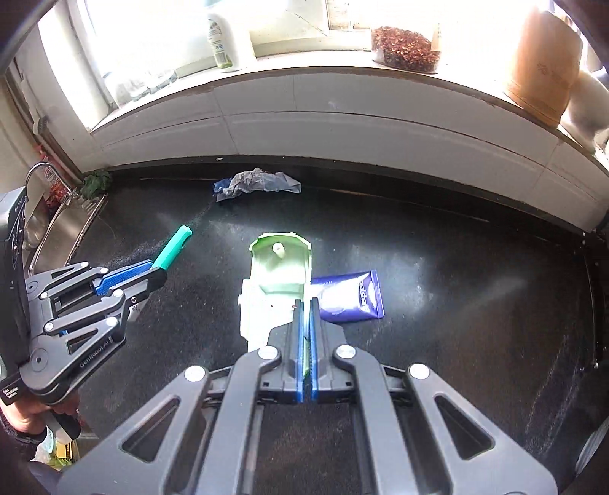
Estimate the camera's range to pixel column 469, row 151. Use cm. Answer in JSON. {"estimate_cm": 20.9}
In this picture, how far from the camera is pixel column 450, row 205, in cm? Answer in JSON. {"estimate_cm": 27.4}
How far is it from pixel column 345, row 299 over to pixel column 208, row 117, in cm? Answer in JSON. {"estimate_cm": 31.0}
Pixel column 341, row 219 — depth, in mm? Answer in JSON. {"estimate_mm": 297}
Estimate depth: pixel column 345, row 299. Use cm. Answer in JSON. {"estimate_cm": 23.5}
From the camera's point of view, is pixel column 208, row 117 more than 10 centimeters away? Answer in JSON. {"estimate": true}
